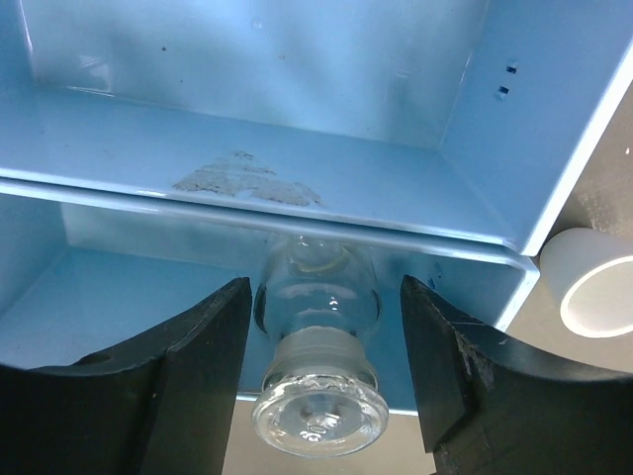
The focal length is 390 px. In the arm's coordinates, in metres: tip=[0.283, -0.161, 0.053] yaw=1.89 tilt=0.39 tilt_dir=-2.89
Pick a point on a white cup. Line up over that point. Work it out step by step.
White cup: at (586, 262)
Spot straight below the gripper: (324, 287)
Offset right in the image ≈ 0.108 m
Offset up in the image ≈ 0.002 m
Image right, in the arm's axes = (cos(yaw), sin(yaw)) = (cos(1.89), sin(1.89)) = (-0.314, 0.949)
Image up, in the arm's axes = (-sin(yaw), cos(yaw)) = (-0.949, -0.314)
Move = offset right · image right + offset up · image up = 0.108 · (-0.314, 0.949) + 0.002 · (-0.949, -0.314) = (-0.036, 0.102) m
New position = tip + move = (0.283, -0.161) + (-0.036, 0.102) = (0.247, -0.059) m
Length of the move = √((-0.036)² + 0.102²) = 0.108 m
Lined up already (within 0.02 m)? 0.108 ≥ 0.02, so no
